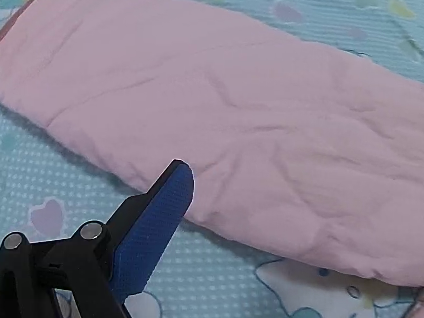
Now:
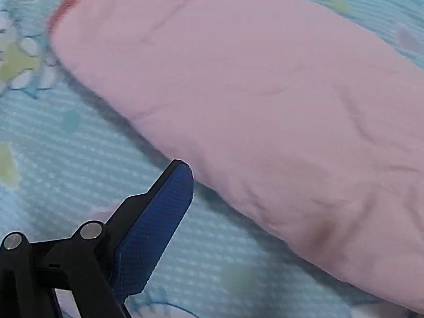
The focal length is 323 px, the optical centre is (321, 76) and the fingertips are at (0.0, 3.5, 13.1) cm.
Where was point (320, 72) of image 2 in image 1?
[186, 57]
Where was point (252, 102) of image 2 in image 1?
[129, 93]
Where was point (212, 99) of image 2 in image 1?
[98, 97]
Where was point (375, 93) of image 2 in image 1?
[238, 65]
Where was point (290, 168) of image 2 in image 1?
[162, 142]
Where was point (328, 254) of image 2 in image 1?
[208, 214]
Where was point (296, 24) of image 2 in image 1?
[165, 21]
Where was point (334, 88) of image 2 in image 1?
[201, 69]
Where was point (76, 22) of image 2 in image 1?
out of view
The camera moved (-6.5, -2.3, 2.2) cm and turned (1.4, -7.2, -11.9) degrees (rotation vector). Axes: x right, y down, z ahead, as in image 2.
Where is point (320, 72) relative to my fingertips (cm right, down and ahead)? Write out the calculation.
In image 1: (186, 57)
Lens distortion: too large to triangulate
Depth ≈ 20.8 cm
Right of the camera = (x - centre x) × depth / focal length = (320 - 321) × 20.8 / 323 = -0.1 cm
Down from the camera = (y - centre y) × depth / focal length = (72 - 76) × 20.8 / 323 = -0.3 cm
From the fingertips = (right, down, depth) - fingertips = (-0.1, -0.3, 20.8) - (0.0, 3.5, 13.1) = (-0.1, -3.8, 7.7) cm
Between the fingers? no
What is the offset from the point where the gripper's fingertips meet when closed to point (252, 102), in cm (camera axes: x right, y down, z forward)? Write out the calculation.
In image 1: (129, 93)
Lens distortion: too large to triangulate
Depth ≈ 18.0 cm
Right of the camera = (x - centre x) × depth / focal length = (252 - 321) × 18.0 / 323 = -3.8 cm
Down from the camera = (y - centre y) × depth / focal length = (102 - 76) × 18.0 / 323 = 1.4 cm
From the fingertips = (right, down, depth) - fingertips = (-3.8, 1.4, 18.0) - (0.0, 3.5, 13.1) = (-3.8, -2.1, 4.9) cm
Between the fingers? no
